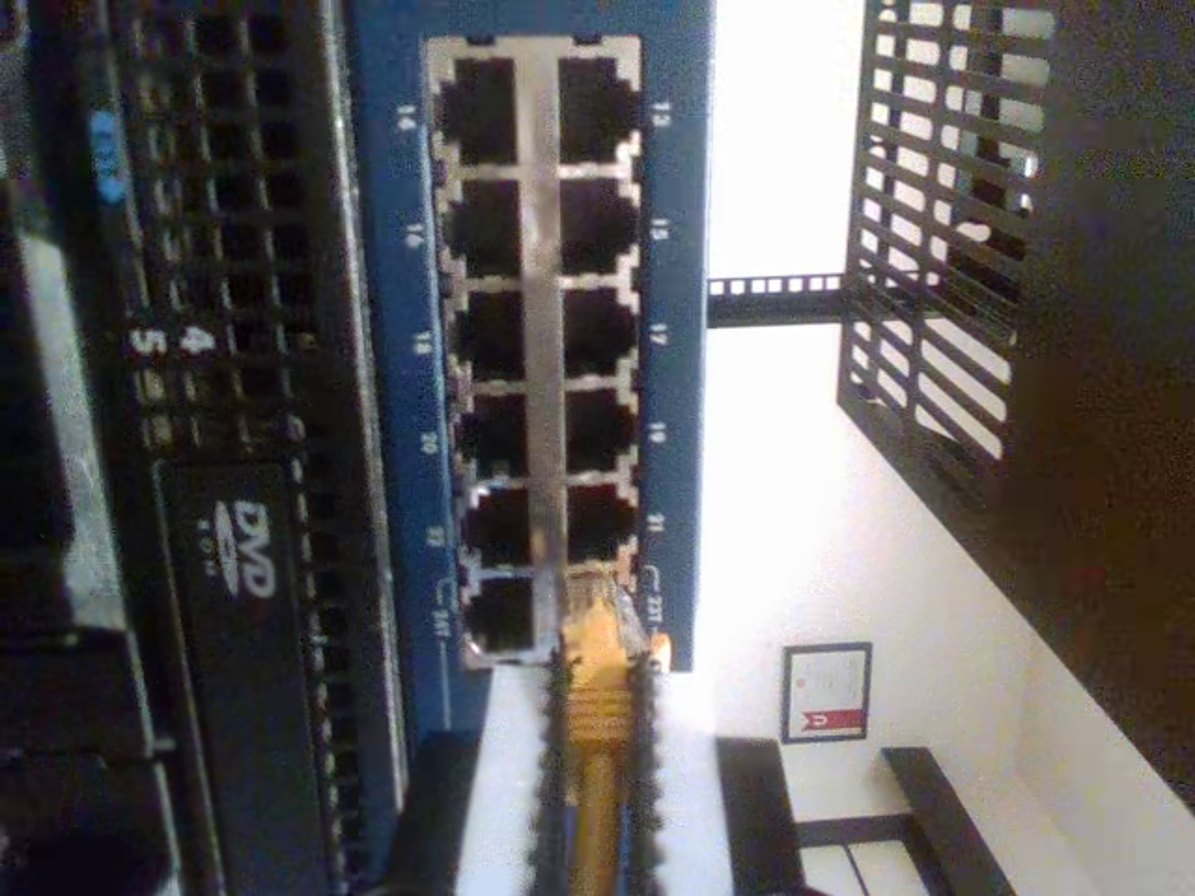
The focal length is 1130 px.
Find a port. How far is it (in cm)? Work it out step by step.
Location: (600, 219)
Opposite edges: (598, 178), (598, 273)
Size in pixels = 273 - 178 = 95 px
Actual size ≈ 1.2 cm
Distance = focal length · actual size / size in pixels = 1130 · 1.2 / 95 = 14.3 cm
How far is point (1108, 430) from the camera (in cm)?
34.9
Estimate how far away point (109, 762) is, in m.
0.154
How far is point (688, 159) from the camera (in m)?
0.145
